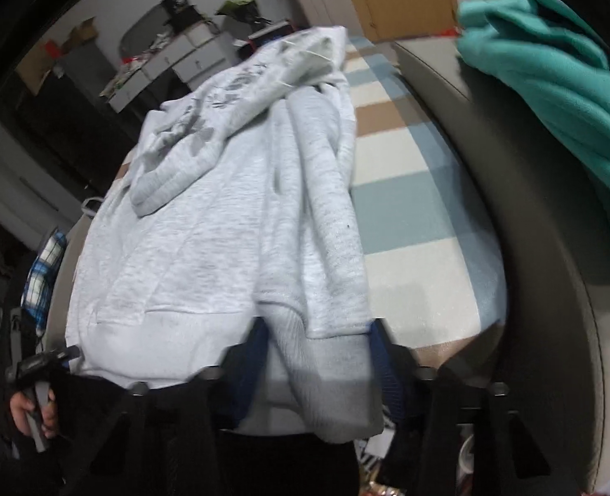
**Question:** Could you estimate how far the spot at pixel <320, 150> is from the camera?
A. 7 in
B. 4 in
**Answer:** A

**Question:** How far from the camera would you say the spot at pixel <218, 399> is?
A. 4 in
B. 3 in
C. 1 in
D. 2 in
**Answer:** B

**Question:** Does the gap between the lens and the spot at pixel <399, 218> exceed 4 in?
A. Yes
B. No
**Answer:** A

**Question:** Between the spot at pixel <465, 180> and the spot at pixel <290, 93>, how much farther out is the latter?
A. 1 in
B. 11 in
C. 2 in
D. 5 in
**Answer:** D

